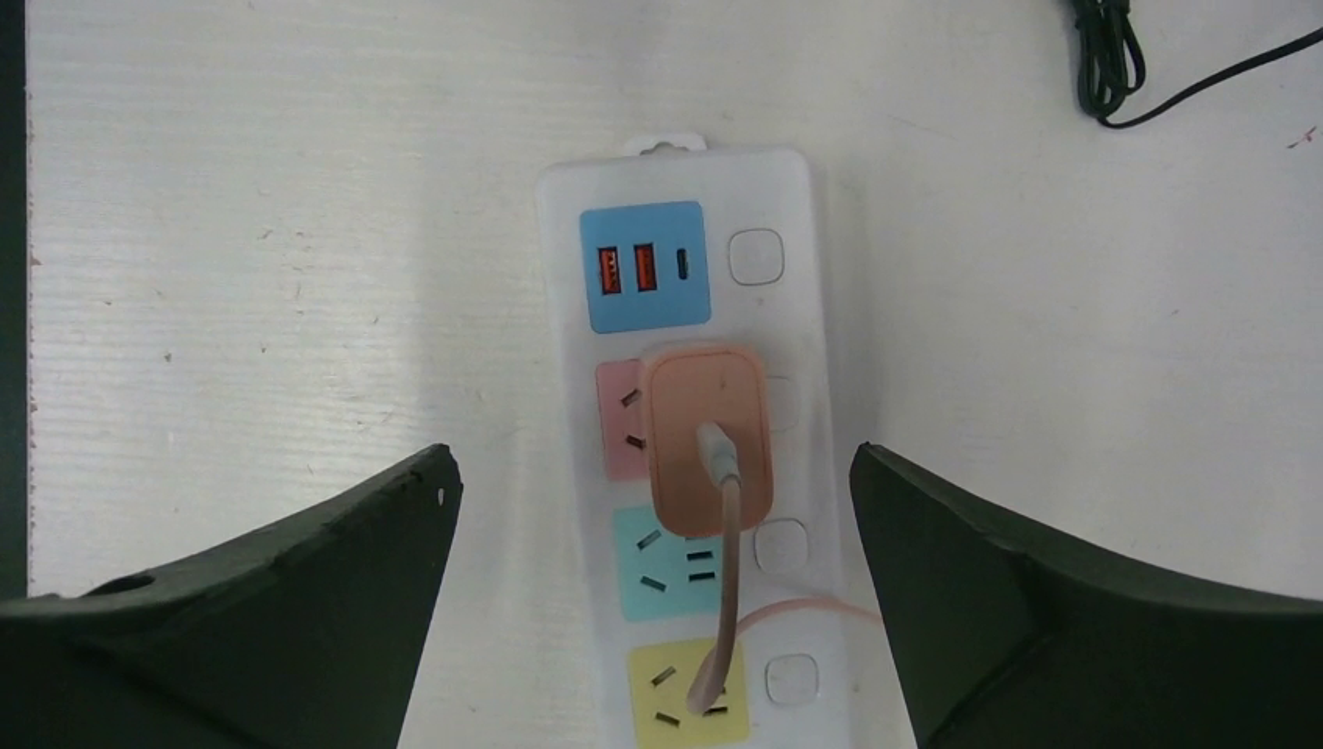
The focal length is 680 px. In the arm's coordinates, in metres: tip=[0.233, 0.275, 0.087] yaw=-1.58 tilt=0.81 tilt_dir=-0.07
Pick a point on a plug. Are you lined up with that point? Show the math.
Plug: pixel (704, 381)
Spot straight below the gripper: (656, 460)
Error right in the picture ≈ 0.010 m
Error up in the picture ≈ 0.018 m
Picture right, in the arm's axes = (cos(yaw), sin(yaw)) = (cos(-1.58), sin(-1.58)) = (-0.009, -1.000)
Picture up, in the arm's axes = (-sin(yaw), cos(yaw)) = (1.000, -0.009)
Move = error right × picture right + error up × picture up = 0.010 × (-0.009, -1.000) + 0.018 × (1.000, -0.009) = (0.018, -0.010) m
Target = tip + move = (0.233, 0.275) + (0.018, -0.010) = (0.251, 0.265) m
Distance to move = √(0.018² + (-0.010)²) = 0.021 m
Lined up (within 0.02 m)? 0.021 ≥ 0.02, so no
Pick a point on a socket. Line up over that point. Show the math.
Socket: pixel (723, 718)
Spot straight below the gripper: (656, 460)
Error right in the picture ≈ 0.022 m
Error up in the picture ≈ -0.084 m
Picture right, in the arm's axes = (cos(yaw), sin(yaw)) = (cos(-1.58), sin(-1.58)) = (-0.009, -1.000)
Picture up, in the arm's axes = (-sin(yaw), cos(yaw)) = (1.000, -0.009)
Move = error right × picture right + error up × picture up = 0.022 × (-0.009, -1.000) + (-0.084) × (1.000, -0.009) = (-0.084, -0.021) m
Target = tip + move = (0.233, 0.275) + (-0.084, -0.021) = (0.149, 0.254) m
Distance to move = √((-0.084)² + (-0.021)²) = 0.087 m
Lined up before the move (within 0.02 m)? 0.087 ≥ 0.02, so no
